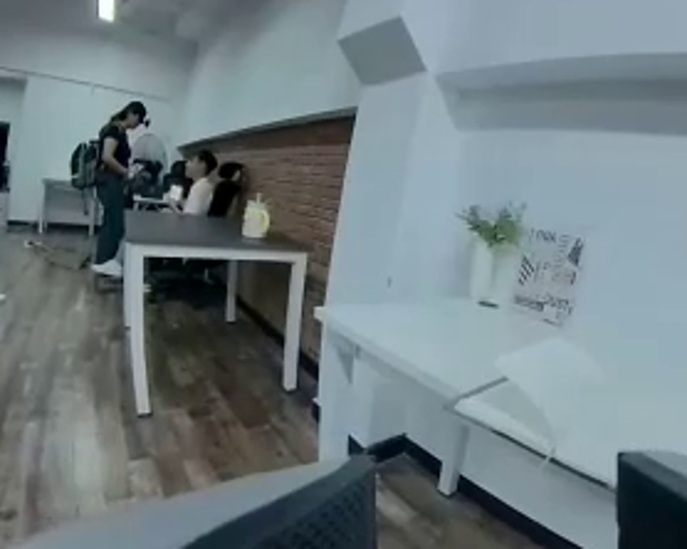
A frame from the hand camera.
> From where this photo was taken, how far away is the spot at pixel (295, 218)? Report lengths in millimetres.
That's 2413 millimetres.
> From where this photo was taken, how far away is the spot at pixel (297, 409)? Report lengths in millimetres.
That's 1813 millimetres.
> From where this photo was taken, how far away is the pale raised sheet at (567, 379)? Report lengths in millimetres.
That's 406 millimetres.
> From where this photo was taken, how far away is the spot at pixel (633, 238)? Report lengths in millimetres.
That's 743 millimetres.
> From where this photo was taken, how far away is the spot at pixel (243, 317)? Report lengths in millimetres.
That's 3024 millimetres.
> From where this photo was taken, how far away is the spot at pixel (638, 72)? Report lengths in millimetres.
That's 678 millimetres.
